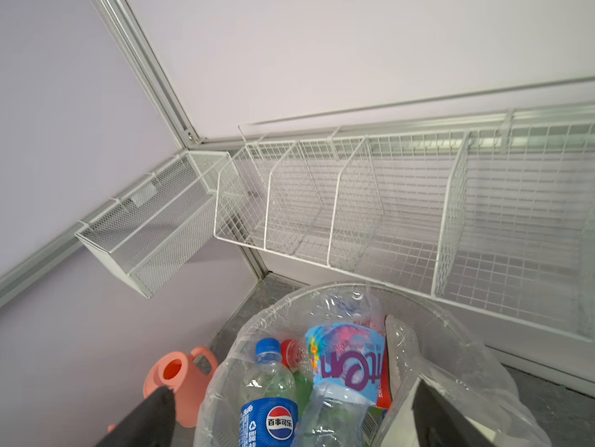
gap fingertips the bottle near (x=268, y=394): 200 millimeters
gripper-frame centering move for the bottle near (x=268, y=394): 24 millimeters left, then 157 millimeters down
